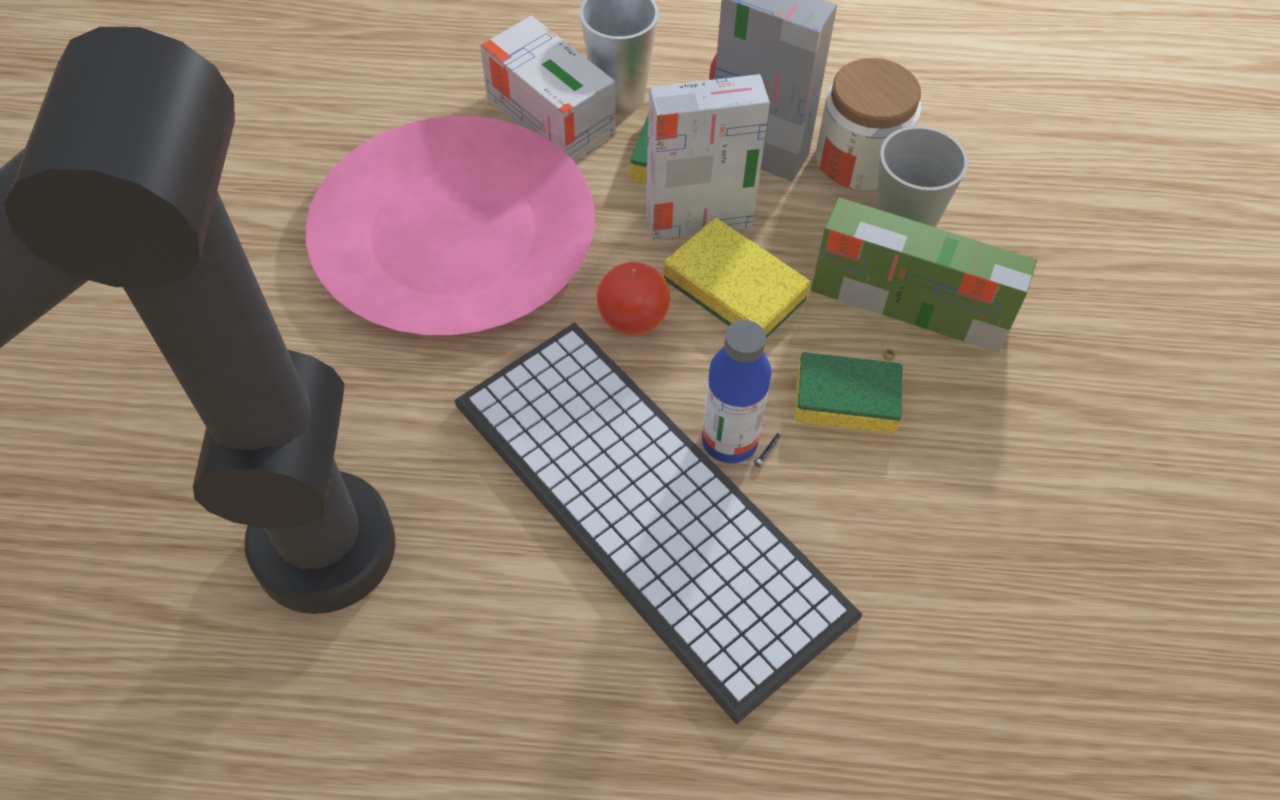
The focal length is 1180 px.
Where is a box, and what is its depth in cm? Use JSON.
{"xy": [549, 88], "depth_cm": 112.5}
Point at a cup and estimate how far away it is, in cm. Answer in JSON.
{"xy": [624, 51], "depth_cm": 112.9}
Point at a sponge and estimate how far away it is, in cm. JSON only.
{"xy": [849, 392], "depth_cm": 99.9}
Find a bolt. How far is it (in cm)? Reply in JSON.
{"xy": [766, 451], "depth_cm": 99.0}
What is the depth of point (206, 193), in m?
0.561
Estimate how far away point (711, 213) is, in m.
1.101
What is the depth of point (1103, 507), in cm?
97.4
